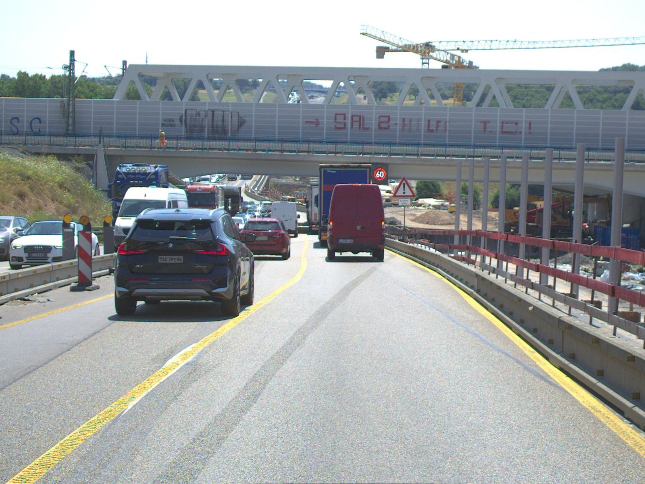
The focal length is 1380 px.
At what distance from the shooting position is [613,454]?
29.1 feet

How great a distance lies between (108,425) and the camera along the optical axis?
986cm

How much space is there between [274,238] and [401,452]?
3803 cm

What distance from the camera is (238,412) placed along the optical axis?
10.6 metres

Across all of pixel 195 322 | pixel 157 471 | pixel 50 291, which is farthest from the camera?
pixel 50 291

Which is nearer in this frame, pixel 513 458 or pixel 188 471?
pixel 188 471

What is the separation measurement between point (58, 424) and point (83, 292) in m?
16.0

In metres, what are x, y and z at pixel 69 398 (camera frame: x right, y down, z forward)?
(-2.07, 1.28, 11.36)

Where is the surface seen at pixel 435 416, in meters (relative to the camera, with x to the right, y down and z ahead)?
(0.85, 1.32, 10.48)

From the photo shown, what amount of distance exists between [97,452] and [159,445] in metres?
0.48

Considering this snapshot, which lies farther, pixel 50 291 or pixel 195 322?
pixel 50 291

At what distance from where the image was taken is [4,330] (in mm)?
17819

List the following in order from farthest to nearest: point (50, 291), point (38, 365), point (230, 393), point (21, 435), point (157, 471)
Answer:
point (50, 291)
point (38, 365)
point (230, 393)
point (21, 435)
point (157, 471)

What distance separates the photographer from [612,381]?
1178 cm

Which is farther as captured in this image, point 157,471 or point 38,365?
point 38,365

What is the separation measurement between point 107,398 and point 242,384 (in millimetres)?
1502

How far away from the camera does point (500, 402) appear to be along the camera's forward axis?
1134 cm

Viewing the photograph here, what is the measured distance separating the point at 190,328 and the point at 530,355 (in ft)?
16.8

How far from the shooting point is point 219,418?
10273 millimetres

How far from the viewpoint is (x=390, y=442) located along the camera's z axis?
9.29m

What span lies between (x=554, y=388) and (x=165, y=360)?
4.19m

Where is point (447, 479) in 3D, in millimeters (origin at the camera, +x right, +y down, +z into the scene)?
(724, 1369, 8006)

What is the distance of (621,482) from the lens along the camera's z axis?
314 inches
